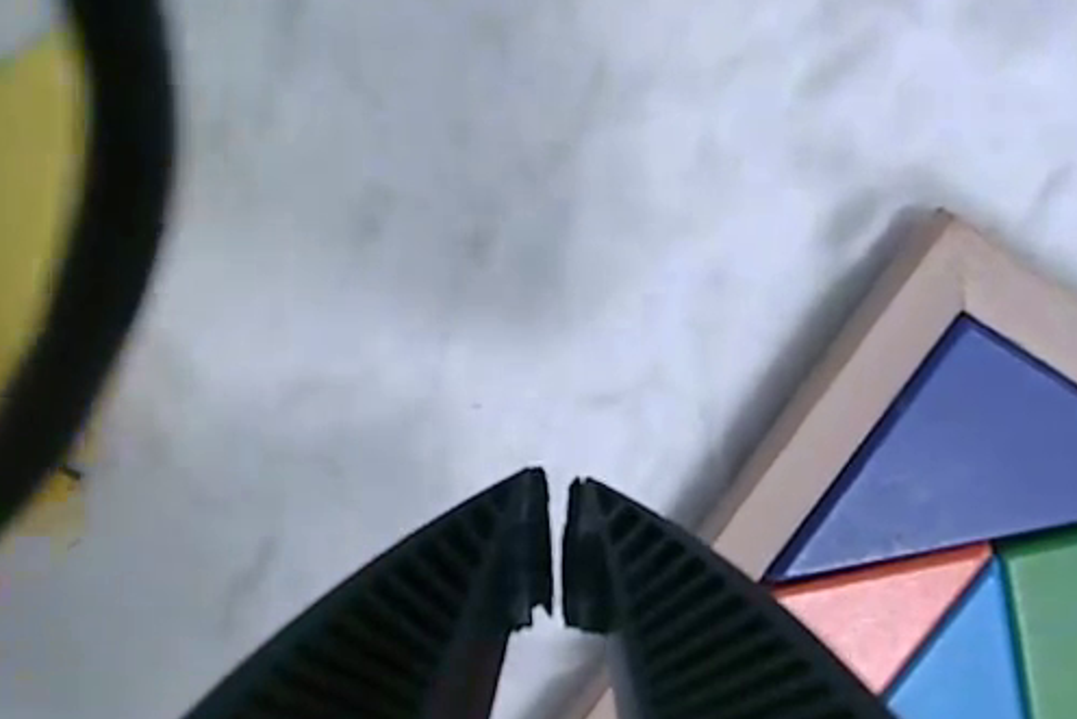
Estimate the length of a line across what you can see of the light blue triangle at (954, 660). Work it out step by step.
Real span ~ 1.5 cm
Endpoints: (909, 668), (1014, 651)
Apparent span = sqrt((1014 - 909)**2 + (668 - 651)**2) = 106 px
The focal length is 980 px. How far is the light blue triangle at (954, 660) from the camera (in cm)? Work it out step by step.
Distance from the camera = focal length * real span / apparent span = 980 * 1.5 / 106 = 13.9 cm
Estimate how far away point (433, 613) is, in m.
0.10
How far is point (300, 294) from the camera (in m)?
0.15
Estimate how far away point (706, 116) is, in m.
0.14
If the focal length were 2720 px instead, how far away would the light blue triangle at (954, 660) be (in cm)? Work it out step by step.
Distance from the camera = focal length * real span / apparent span = 2720 * 1.5 / 106 = 38.5 cm
